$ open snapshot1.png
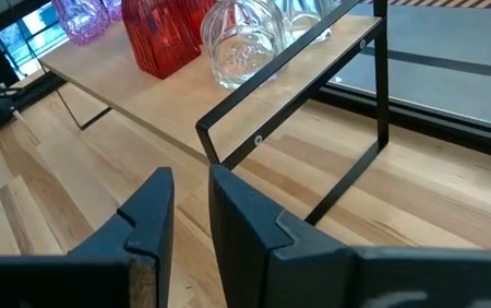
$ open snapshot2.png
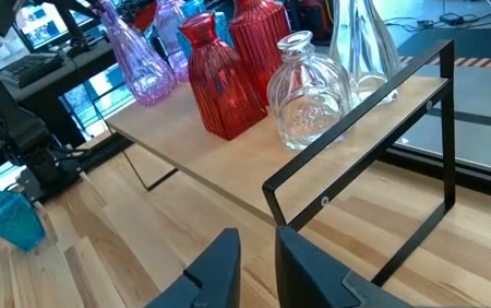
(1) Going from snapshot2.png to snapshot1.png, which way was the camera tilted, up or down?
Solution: down
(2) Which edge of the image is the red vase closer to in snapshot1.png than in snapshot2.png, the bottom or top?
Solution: top
